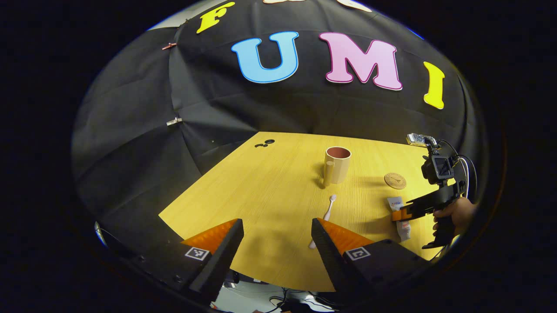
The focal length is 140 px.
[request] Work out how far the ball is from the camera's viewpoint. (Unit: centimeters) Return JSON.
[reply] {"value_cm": null}
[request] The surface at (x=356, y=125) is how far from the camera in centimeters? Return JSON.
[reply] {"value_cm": 59.5}
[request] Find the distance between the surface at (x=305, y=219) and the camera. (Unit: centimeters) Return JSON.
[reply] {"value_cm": 29.9}
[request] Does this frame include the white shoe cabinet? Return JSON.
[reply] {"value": false}
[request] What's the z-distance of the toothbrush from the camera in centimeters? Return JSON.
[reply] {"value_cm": 34.0}
